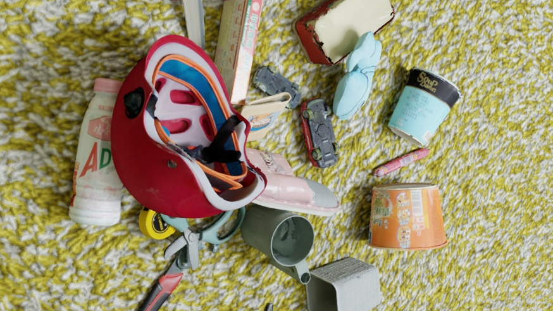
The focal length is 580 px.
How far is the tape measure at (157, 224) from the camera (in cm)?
87.1
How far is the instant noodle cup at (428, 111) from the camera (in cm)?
109.1
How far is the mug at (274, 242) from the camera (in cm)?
96.0
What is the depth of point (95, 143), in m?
0.761
